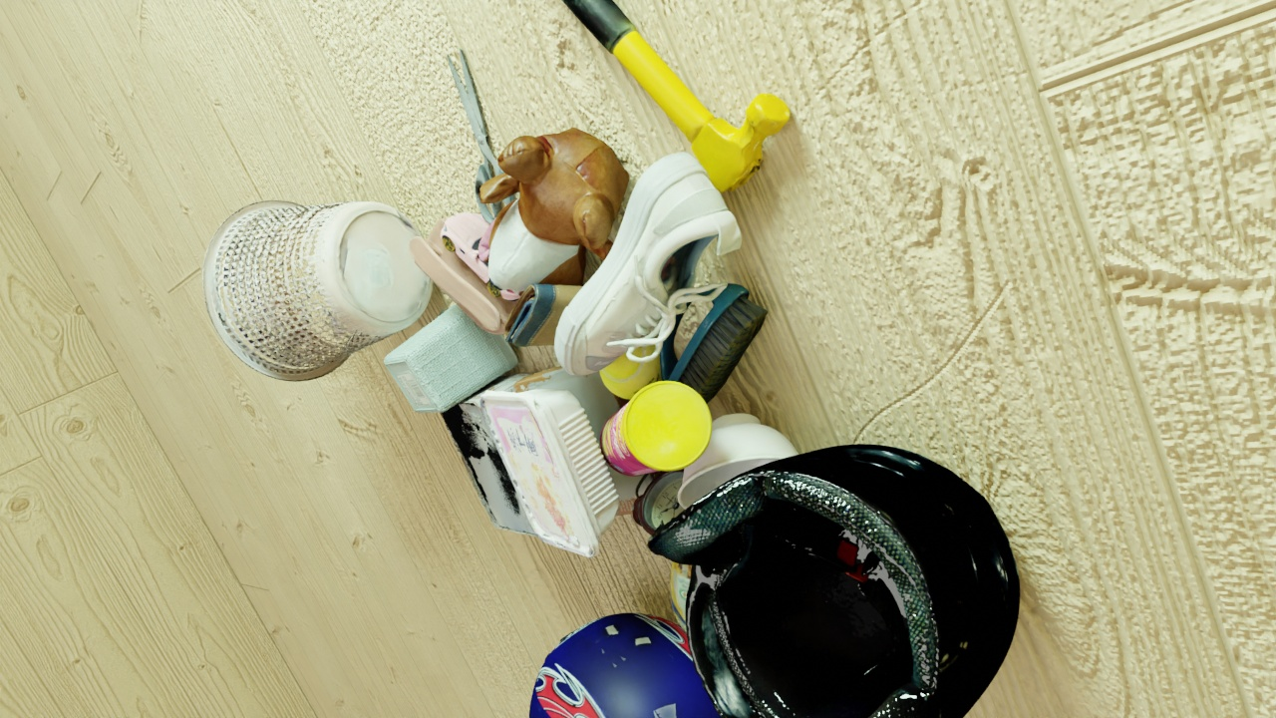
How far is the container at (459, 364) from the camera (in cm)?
104.2
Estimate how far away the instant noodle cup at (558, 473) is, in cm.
91.3
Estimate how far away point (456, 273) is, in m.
0.948
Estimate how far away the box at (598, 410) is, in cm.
102.3
